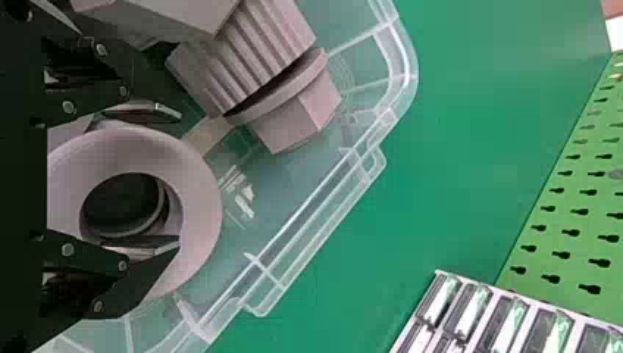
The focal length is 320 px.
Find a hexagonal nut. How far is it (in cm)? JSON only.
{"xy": [301, 118], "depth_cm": 24.2}
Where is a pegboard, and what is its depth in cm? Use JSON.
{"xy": [563, 268], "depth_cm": 51.5}
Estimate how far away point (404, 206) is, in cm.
43.7
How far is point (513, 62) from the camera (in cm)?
57.6
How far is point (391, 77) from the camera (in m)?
0.24
